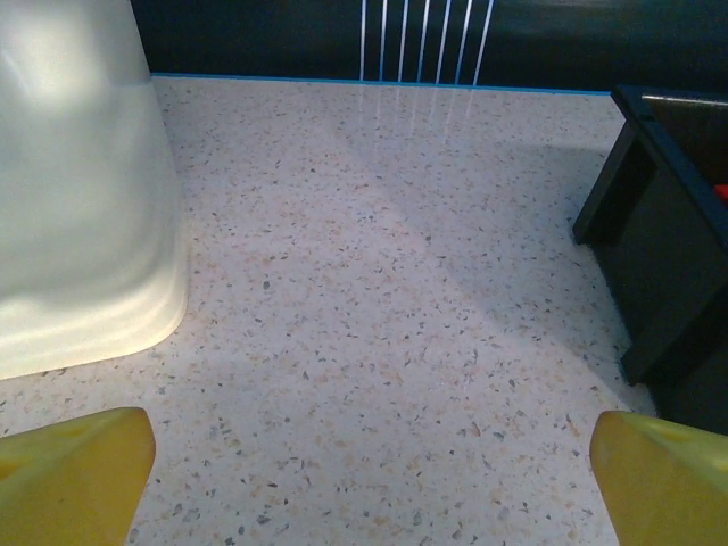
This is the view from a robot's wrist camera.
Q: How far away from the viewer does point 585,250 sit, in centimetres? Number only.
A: 25.3
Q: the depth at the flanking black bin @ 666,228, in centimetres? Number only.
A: 18.3
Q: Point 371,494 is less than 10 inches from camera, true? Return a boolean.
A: True
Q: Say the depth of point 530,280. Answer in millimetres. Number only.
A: 235
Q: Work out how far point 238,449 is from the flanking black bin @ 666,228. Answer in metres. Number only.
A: 0.195
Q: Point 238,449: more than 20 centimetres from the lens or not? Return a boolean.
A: False
